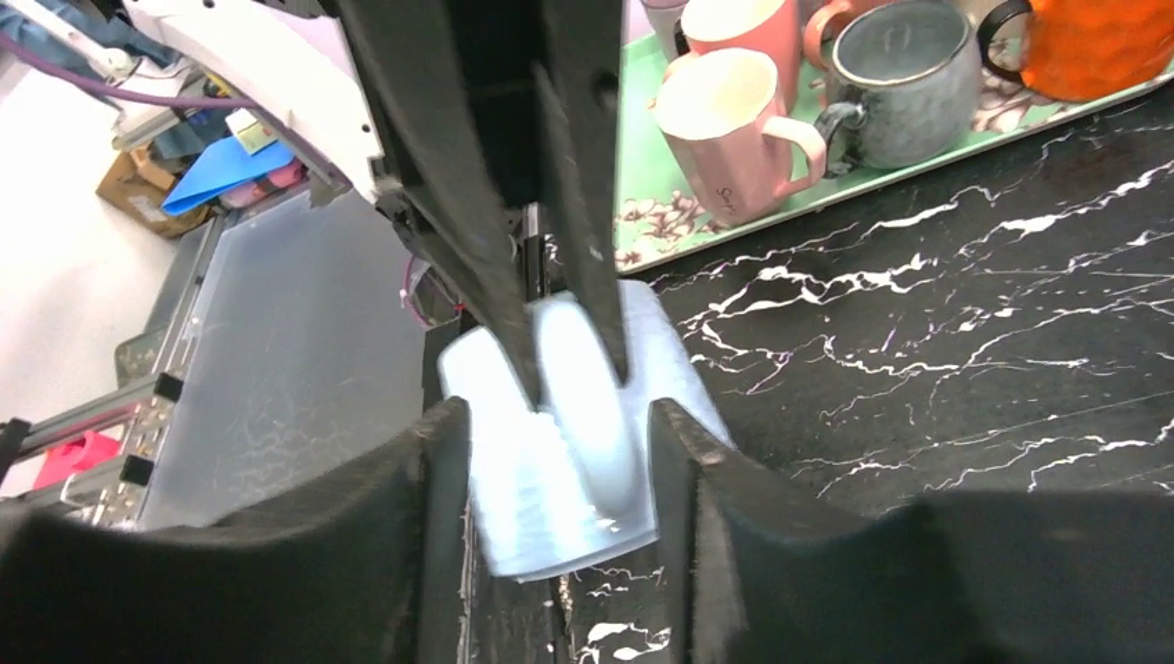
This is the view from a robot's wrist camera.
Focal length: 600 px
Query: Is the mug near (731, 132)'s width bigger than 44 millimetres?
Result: yep
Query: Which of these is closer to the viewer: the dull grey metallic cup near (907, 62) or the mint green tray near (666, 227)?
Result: the dull grey metallic cup
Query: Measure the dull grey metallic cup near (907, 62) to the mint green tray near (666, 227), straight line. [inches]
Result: 8.1 inches
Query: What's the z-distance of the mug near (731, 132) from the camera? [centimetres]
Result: 38.1 centimetres
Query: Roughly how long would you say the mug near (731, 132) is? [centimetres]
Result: 11.6 centimetres
